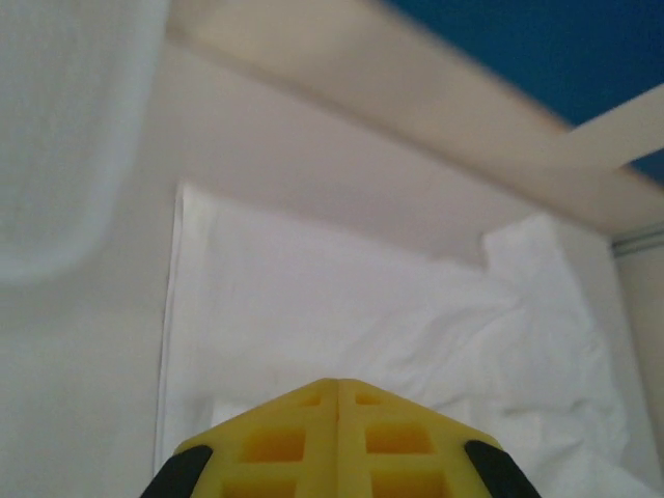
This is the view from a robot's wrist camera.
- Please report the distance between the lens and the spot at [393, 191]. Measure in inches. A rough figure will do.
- 18 inches
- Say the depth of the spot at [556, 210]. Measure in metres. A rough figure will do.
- 0.66 metres
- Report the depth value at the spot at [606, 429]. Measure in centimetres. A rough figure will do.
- 56 centimetres
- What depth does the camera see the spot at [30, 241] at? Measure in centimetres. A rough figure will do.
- 25 centimetres
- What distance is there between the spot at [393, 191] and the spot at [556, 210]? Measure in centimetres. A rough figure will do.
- 36 centimetres
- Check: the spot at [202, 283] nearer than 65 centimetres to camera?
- yep
